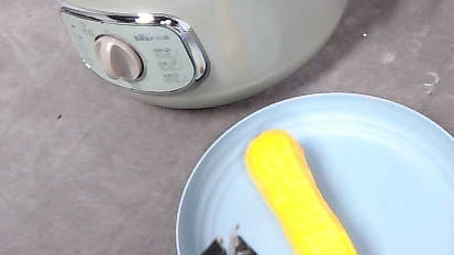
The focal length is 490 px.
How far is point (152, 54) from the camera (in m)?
0.342
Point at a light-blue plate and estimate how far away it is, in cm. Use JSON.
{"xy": [419, 190], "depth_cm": 33.8}
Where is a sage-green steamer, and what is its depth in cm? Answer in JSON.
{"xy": [200, 14], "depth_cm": 32.4}
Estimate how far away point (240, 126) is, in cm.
38.0
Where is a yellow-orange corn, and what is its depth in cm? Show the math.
Location: (306, 215)
Edge pixels: (283, 232), (329, 207)
Size in the image = √((329 − 283)² + (232 − 207)²) = 52 px
Physical size ≈ 3.5 cm
Depth = focal length × physical size ÷ size in the image = 490 × 3.5 ÷ 52 = 33.0 cm
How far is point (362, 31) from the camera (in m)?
0.438
